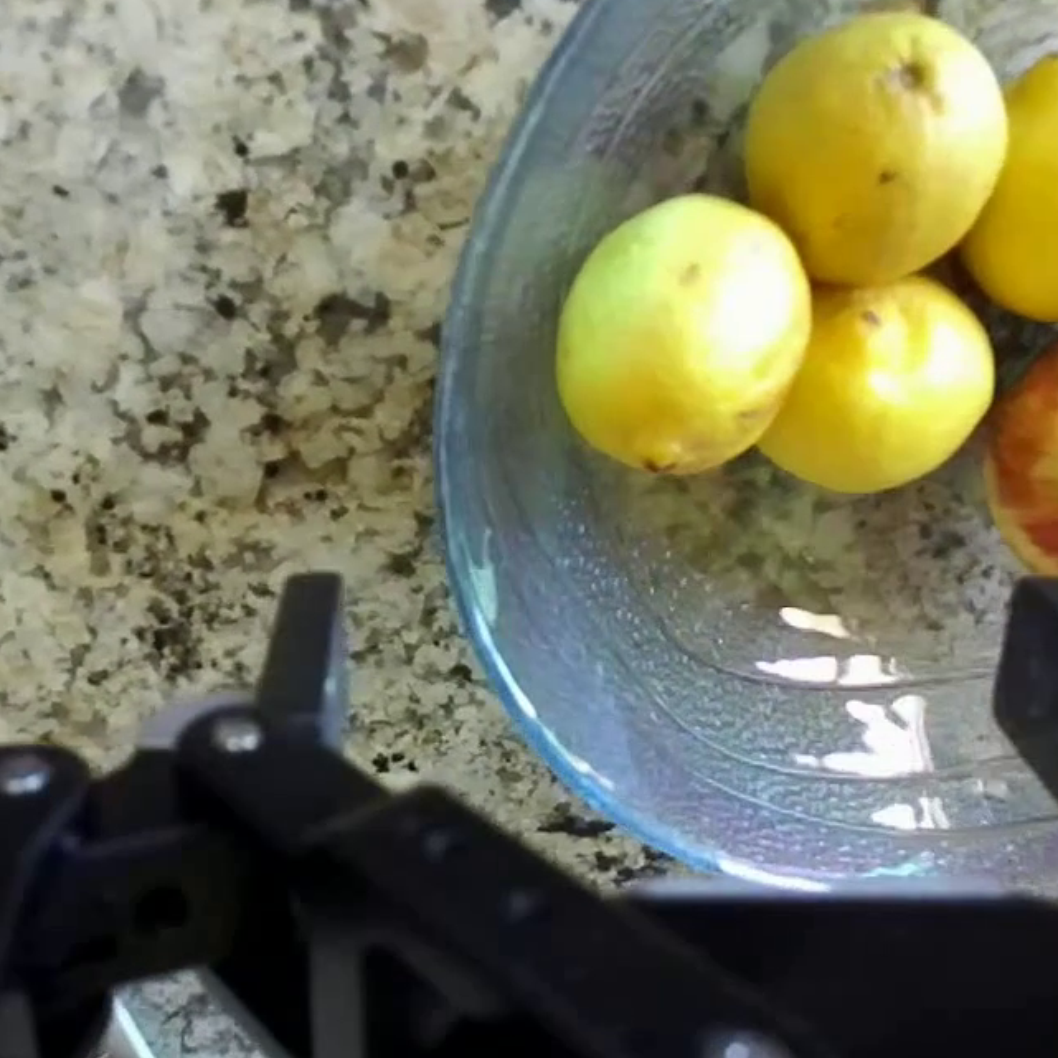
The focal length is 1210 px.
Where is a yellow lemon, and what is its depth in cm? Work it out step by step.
Position in the image: (888, 398)
Edge pixels: (848, 493), (929, 280)
Apparent size = sqrt((929 - 848)**2 + (493 - 280)**2) = 228 px
Actual size ~ 5.6 cm
Depth = focal length * actual size / apparent size = 1210 * 5.6 / 228 = 29.7 cm
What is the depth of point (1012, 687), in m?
0.160
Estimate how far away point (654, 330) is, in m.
0.260
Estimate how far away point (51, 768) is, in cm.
10.9
